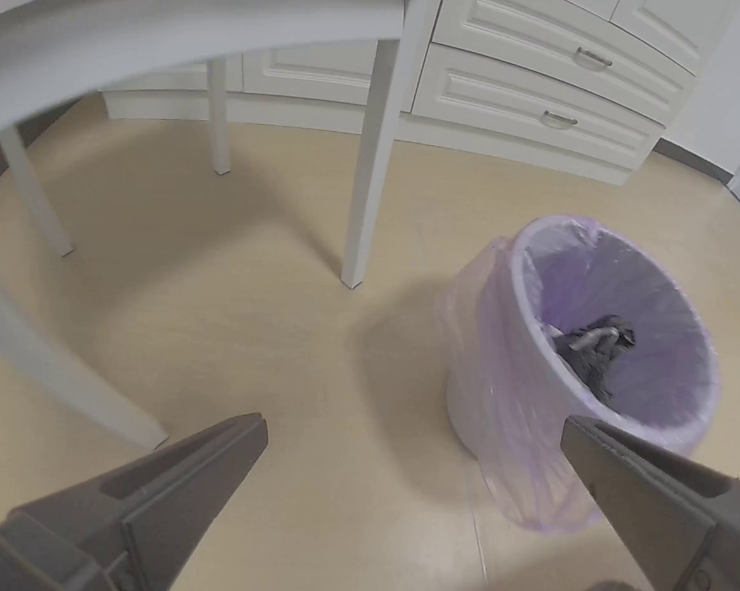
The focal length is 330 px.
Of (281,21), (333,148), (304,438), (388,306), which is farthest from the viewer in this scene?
(333,148)

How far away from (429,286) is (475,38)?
0.55 metres

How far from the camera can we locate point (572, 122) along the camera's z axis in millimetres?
701

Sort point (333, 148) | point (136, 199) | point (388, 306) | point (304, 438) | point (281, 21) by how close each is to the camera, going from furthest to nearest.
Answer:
1. point (333, 148)
2. point (136, 199)
3. point (388, 306)
4. point (304, 438)
5. point (281, 21)

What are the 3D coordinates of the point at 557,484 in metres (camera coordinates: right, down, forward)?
(0.142, 0.153, 0.214)

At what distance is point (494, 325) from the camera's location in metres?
0.24

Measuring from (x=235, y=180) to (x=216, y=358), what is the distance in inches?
14.62

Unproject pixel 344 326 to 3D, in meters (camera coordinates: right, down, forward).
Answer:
(-0.036, 0.043, 0.457)

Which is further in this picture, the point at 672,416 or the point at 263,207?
the point at 263,207

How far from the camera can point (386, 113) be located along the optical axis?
0.908 feet

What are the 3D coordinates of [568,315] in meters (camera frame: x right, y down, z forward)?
(0.228, 0.027, 0.339)

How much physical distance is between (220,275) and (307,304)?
5.48 inches

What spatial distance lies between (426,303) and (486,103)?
549 mm

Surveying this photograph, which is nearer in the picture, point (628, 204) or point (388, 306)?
point (388, 306)

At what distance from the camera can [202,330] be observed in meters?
0.42

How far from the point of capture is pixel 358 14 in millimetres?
177

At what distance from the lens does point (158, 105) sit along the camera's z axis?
0.66 metres

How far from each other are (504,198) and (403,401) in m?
0.55

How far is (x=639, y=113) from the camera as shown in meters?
0.65

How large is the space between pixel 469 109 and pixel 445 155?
0.13 meters

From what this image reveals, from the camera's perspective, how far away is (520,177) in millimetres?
782

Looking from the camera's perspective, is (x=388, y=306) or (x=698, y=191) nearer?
(x=388, y=306)

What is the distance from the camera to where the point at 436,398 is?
41.3 centimetres
